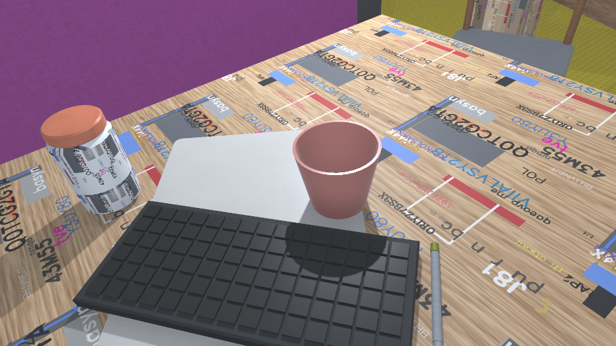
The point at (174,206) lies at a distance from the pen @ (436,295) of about 0.285 meters.
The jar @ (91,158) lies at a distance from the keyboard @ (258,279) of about 0.216 meters.
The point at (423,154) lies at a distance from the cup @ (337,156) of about 0.120 meters.
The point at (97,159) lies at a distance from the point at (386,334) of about 0.331 meters.
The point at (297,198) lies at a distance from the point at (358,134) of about 0.101 meters.
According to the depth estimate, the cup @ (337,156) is 0.460 meters from the camera.
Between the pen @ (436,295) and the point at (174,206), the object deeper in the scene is the point at (174,206).
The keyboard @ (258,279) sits 0.365 meters from the camera.
